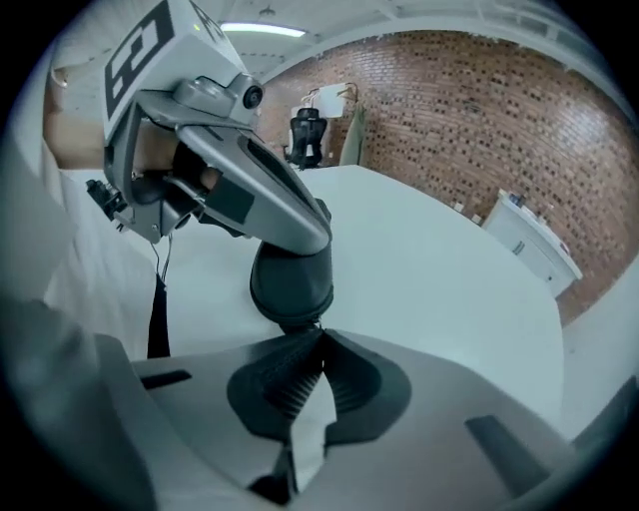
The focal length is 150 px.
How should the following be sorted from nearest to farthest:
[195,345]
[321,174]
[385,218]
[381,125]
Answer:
[195,345] → [385,218] → [321,174] → [381,125]

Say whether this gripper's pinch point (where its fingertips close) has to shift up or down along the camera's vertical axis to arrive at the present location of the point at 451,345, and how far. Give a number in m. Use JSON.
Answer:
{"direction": "down", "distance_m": 0.039}

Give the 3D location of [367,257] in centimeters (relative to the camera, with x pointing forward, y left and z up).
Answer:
(19.6, -6.2, -0.1)

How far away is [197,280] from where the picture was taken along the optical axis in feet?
0.510

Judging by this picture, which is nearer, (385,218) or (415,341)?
(415,341)

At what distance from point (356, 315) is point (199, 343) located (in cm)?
15.7

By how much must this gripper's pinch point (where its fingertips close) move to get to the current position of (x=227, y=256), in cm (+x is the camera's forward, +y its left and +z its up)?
(7.7, 11.9, 5.3)

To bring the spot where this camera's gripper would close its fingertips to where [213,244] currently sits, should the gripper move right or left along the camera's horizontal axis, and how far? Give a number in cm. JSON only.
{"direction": "left", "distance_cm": 15.9}

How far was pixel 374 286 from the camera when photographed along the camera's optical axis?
165 millimetres

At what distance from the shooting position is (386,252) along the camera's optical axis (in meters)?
0.205

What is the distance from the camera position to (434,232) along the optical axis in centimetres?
24.4

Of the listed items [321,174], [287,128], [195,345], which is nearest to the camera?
[195,345]

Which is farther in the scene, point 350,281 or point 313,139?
point 313,139

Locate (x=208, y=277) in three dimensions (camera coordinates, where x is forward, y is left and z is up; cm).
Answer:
(15.9, 13.9, -2.6)

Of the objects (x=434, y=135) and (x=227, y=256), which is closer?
(x=227, y=256)

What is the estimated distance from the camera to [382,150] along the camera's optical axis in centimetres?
172.4

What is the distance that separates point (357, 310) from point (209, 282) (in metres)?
0.171

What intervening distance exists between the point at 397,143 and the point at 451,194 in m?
0.907

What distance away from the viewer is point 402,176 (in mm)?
1691

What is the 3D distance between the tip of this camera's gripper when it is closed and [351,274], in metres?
0.088

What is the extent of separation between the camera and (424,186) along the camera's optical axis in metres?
1.523

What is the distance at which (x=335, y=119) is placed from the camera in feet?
6.391

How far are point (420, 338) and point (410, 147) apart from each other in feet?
7.036

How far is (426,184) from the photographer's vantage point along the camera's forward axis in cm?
149.5

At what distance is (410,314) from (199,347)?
8.42 inches

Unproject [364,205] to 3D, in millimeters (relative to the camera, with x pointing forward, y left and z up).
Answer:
(297, -90, 107)

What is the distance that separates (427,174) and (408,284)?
197.8cm
